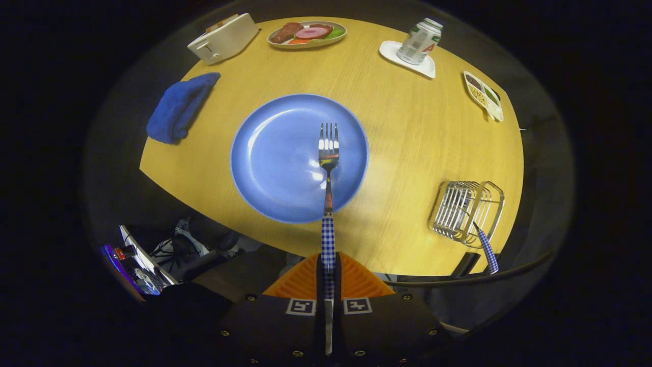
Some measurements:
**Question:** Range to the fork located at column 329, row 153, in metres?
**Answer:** 0.181 metres

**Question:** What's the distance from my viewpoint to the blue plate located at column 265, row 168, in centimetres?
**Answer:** 24.4 centimetres

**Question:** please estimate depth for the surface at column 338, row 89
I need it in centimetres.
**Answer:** 24.3 centimetres

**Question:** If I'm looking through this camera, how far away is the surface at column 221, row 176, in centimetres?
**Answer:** 25.3 centimetres

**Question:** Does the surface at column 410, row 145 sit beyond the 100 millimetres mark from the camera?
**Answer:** yes

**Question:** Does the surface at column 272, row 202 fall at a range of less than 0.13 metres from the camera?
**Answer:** no

